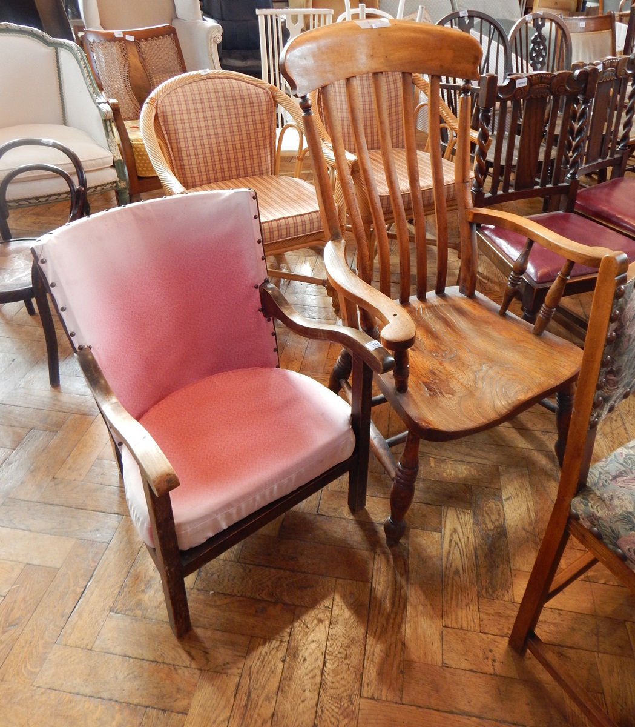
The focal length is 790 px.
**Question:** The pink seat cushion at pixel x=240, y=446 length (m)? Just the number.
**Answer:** 0.46

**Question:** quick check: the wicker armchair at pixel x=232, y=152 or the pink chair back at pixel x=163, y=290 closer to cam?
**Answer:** pink chair back

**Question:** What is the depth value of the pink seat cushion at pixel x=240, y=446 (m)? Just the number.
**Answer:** 1.54

